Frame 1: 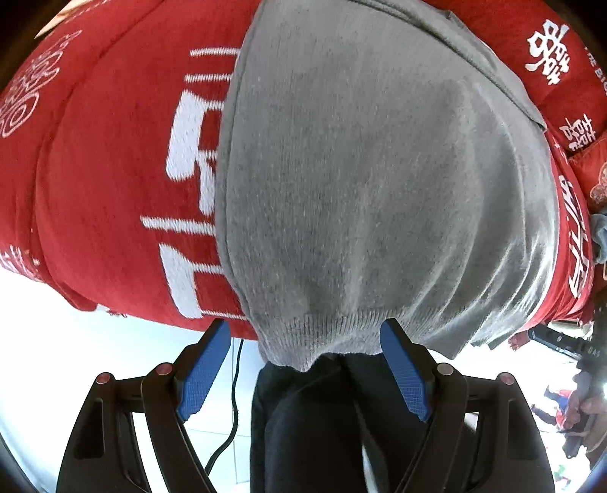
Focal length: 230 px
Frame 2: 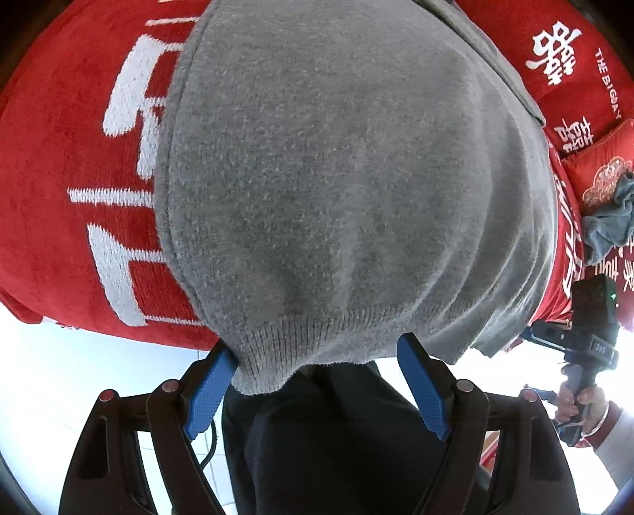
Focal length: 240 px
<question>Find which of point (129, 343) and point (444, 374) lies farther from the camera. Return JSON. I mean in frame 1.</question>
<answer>{"answer": "point (129, 343)"}</answer>
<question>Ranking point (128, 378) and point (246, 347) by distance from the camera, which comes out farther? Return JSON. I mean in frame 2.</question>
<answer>{"answer": "point (128, 378)"}</answer>
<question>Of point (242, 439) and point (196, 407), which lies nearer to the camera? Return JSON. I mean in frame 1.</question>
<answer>{"answer": "point (196, 407)"}</answer>
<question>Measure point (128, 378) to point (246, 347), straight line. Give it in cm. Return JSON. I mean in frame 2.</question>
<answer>{"answer_cm": 88.4}</answer>
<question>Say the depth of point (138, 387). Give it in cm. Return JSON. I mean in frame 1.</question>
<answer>{"answer_cm": 6.0}</answer>
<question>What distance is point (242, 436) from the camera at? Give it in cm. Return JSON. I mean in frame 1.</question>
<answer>{"answer_cm": 84.8}</answer>
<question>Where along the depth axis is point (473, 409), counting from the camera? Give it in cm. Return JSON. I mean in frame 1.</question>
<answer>{"answer_cm": 5.5}</answer>
